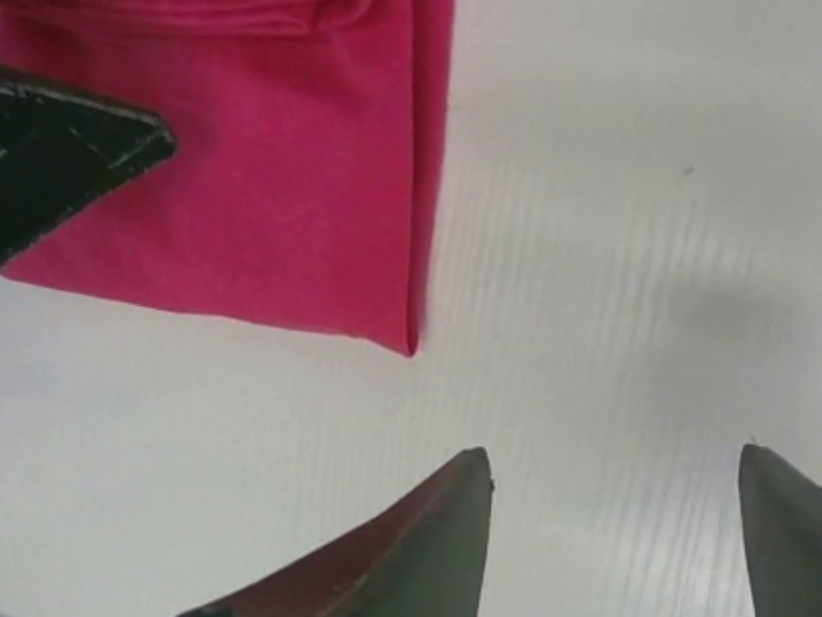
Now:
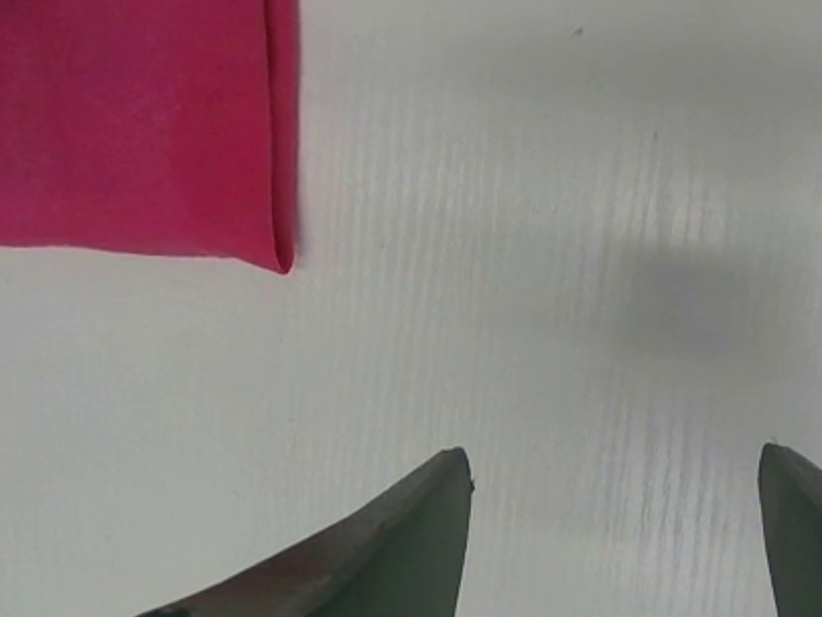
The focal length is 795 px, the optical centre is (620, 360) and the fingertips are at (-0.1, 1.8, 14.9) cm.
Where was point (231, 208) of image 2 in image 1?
[369, 297]
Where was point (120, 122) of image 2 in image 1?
[285, 222]
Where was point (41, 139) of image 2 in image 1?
[215, 230]
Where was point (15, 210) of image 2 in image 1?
[185, 286]
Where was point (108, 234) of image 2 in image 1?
[263, 311]
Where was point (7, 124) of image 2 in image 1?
[186, 216]
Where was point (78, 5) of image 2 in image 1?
[260, 124]
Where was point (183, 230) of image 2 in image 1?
[328, 313]
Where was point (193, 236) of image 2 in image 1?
[336, 318]
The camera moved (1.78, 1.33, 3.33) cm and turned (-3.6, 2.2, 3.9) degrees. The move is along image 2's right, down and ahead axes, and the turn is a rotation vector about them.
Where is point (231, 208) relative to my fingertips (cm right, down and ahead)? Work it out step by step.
Same point in image 1: (369, 297)
Lens distortion: small
Without the rotation = (369, 297) rotated by (3.6, -2.2, -3.9) degrees = (328, 264)
Shift in x = 328 − 231 = 97 px
Pixels from centre = 328 − 620 = -292 px
Depth = (focal length × move right − pixels from centre × move ahead) / shift = (795 × 1.78 − (-292) × 3.33) / 97 = (1415.1 − (-972.36)) / 97 = 2387.46 / 97 = 24.6 cm
Right of the camera ≈ -12.2 cm
Down from the camera ≈ -4.7 cm
From the fingertips = (right, down, depth) − fingertips = (-12.2, -4.7, 24.6) − (-0.1, 1.8, 14.9) = (-12.1, -6.5, 9.7) cm
Would the fingertips close on that exact spot? no
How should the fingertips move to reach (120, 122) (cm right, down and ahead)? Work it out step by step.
Same point in image 1: (285, 222)
Lens distortion: small
Without the rotation = (285, 222) rotated by (3.6, -2.2, -3.9) degrees = (233, 192)
Shift in x = 233 − 120 = 113 px
Pixels from centre = 233 − 620 = -387 px
Depth = (focal length × move right − pixels from centre × move ahead) / shift = (795 × 1.78 − (-387) × 3.33) / 113 = (1415.1 − (-1288.71)) / 113 = 2703.81 / 113 = 23.9 cm
Right of the camera ≈ -15.2 cm
Down from the camera ≈ -7.2 cm
From the fingertips = (right, down, depth) − fingertips = (-15.2, -7.2, 23.9) − (-0.1, 1.8, 14.9) = (-15.1, -9.0, 9.0) cm
Would the fingertips close on that exact spot? no
